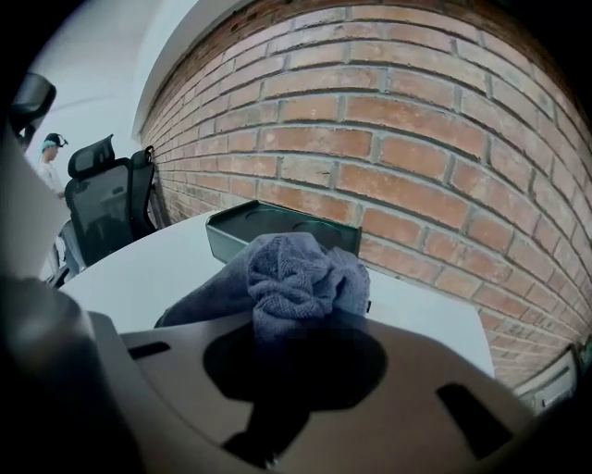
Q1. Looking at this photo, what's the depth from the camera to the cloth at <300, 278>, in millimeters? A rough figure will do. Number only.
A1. 78

